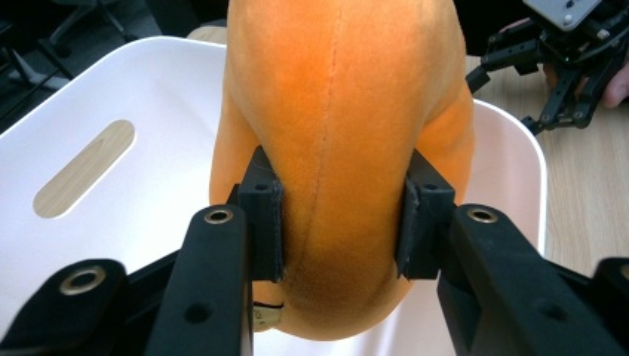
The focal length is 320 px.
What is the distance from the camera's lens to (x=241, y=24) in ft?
0.272

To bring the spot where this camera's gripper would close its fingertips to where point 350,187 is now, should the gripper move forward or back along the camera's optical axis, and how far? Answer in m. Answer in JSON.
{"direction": "back", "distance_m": 0.022}

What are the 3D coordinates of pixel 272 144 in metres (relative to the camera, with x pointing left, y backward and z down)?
(0.011, -0.087, -0.009)

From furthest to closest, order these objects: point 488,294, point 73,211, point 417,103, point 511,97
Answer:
point 511,97 → point 73,211 → point 417,103 → point 488,294

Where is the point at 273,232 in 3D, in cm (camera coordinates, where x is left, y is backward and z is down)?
(1.1, -8.4, 1.4)

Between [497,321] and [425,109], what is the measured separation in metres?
0.055

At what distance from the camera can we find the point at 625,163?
0.968 ft

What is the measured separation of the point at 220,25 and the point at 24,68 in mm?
1614

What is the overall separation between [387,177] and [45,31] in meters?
2.349

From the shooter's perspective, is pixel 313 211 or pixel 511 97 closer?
pixel 313 211

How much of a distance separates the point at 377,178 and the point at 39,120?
0.211m

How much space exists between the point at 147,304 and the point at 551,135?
382mm

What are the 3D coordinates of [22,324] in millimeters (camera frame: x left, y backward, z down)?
(45, -50, 23)

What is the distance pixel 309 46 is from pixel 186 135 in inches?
8.74

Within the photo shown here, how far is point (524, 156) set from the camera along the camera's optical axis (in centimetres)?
14.0

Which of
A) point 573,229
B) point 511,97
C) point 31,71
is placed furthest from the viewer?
point 31,71

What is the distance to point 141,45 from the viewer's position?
21.3cm

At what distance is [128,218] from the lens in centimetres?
25.5

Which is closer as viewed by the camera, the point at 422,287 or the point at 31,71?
the point at 422,287

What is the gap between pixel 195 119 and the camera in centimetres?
26.5

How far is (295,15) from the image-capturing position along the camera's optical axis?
7.5cm

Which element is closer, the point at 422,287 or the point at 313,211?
the point at 313,211

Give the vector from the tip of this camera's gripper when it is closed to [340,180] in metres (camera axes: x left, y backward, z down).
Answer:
(-0.002, 0.023, 0.005)

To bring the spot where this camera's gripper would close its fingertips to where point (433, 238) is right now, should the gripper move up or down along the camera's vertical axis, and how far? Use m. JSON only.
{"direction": "down", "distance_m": 0.021}

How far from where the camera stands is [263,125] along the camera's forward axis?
0.285 feet

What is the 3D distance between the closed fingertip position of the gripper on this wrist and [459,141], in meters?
0.048

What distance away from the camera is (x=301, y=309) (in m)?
0.103
